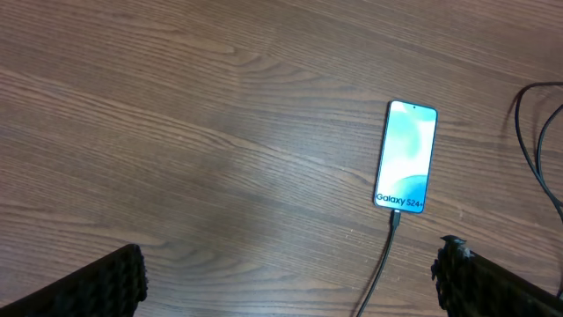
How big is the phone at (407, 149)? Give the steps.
Actual size ≈ 15.6 cm
Endpoints: (397, 209), (415, 103)
Apparent size = √((415 - 397)² + (209 - 103)²) = 108 px
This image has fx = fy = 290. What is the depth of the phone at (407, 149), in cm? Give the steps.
Depth = focal length · actual size / apparent size = 290 · 15.6 / 108 = 41.9 cm
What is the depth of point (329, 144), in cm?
41.2
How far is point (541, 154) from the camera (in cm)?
44.5
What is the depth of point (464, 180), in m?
0.43
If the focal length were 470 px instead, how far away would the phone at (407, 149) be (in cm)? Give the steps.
Depth = focal length · actual size / apparent size = 470 · 15.6 / 108 = 67.9 cm
